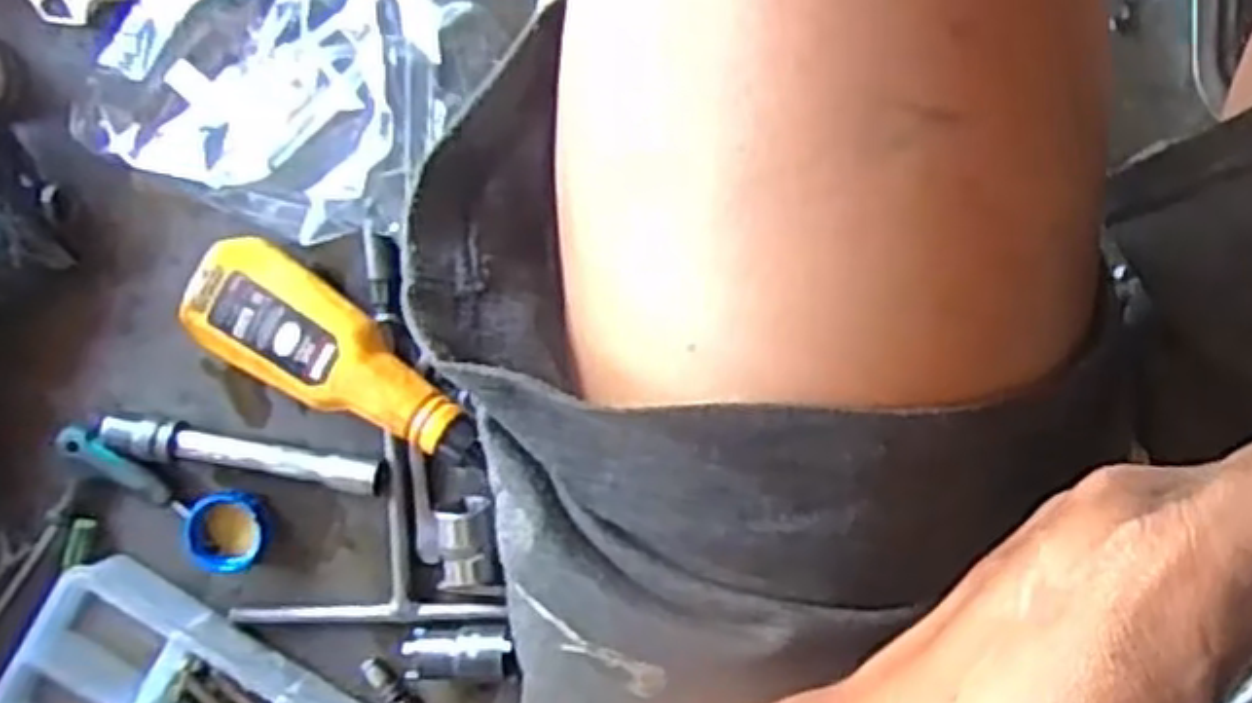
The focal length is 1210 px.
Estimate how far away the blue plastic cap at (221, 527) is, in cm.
64.1
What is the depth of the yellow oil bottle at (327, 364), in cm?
62.6
